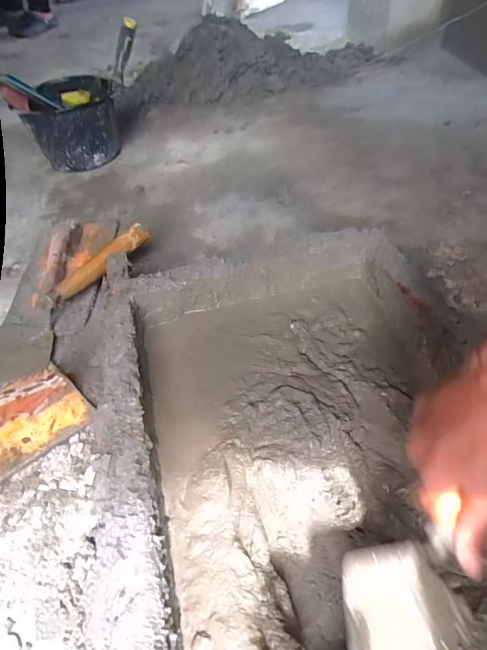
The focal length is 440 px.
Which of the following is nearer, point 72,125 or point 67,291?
point 67,291

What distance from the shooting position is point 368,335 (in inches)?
24.21

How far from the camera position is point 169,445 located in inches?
20.44

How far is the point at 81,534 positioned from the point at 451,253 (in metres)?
0.752

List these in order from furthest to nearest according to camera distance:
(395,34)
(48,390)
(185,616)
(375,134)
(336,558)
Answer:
(395,34)
(375,134)
(48,390)
(336,558)
(185,616)

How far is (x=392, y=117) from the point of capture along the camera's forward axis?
1.261 meters

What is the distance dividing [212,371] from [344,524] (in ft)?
0.816

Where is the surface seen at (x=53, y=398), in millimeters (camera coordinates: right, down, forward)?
(-267, 104, 613)

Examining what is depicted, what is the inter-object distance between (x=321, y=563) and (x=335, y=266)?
411 millimetres

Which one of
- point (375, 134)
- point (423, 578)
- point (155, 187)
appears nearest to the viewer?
point (423, 578)

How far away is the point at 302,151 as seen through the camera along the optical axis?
1.158 metres

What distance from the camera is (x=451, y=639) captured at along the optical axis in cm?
33.7

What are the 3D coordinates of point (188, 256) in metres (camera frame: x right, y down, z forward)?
(-0.114, -0.141, 0.894)

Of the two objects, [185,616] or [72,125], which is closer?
[185,616]

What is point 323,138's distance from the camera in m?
1.253

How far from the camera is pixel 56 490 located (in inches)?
21.40

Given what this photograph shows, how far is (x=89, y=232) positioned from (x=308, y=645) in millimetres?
844

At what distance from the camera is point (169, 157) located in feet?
4.086

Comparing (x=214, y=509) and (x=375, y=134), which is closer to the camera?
(x=214, y=509)

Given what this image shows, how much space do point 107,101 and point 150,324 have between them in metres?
0.816

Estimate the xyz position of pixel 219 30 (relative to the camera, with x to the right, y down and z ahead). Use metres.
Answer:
(-0.085, -1.042, 1.543)

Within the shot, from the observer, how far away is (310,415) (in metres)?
0.530

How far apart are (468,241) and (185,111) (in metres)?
1.009
